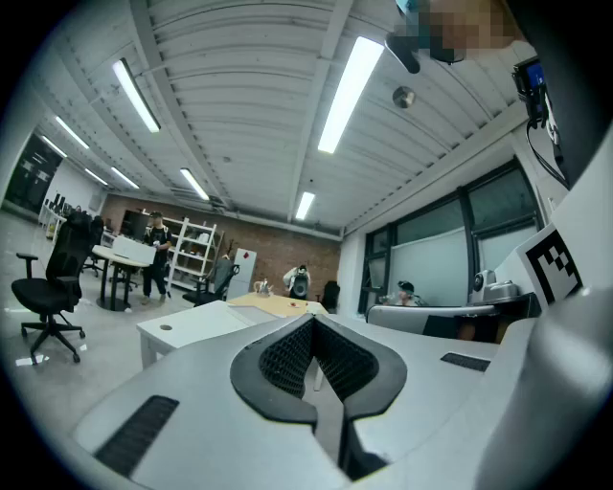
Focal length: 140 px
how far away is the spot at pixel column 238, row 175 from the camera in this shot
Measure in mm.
about 2729 mm
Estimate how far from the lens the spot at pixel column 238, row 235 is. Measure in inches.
about 165.2 in
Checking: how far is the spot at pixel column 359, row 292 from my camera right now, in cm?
about 356.7 cm
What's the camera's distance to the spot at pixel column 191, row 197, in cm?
about 355.3 cm
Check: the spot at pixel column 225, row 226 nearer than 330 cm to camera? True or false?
false
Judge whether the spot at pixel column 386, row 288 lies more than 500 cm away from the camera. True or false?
false
